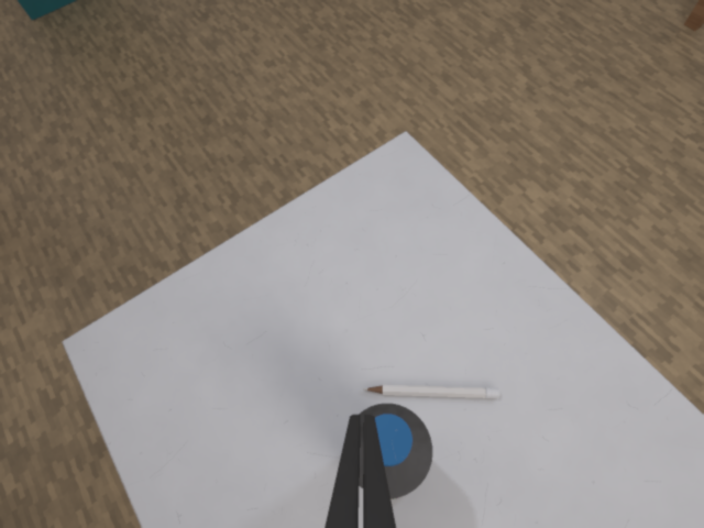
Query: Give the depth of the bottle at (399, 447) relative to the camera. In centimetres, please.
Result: It's about 29.0 centimetres away.
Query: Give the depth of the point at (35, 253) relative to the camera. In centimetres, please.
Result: It's about 139.0 centimetres away.
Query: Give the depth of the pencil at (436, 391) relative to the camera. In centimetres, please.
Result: It's about 48.4 centimetres away.
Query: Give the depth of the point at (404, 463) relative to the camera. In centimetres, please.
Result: It's about 31.0 centimetres away.
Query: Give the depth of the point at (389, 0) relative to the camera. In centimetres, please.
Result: It's about 180.4 centimetres away.
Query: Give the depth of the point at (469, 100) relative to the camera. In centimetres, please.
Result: It's about 154.7 centimetres away.
